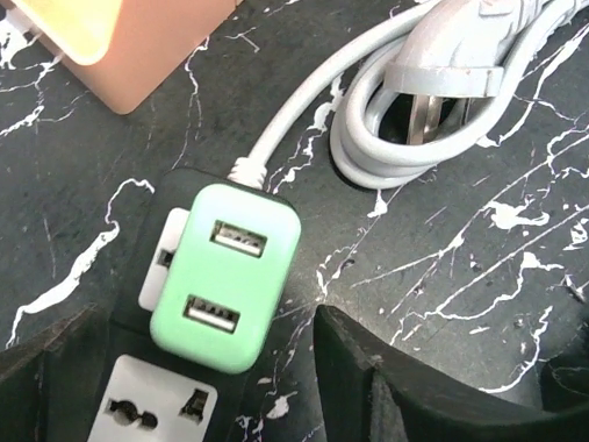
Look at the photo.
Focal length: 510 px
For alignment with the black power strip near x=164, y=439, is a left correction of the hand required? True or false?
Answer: True
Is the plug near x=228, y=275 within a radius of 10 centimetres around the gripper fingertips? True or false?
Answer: True
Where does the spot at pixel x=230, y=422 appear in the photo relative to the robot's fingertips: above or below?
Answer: Below
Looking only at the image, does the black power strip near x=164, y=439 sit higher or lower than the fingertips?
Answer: Lower
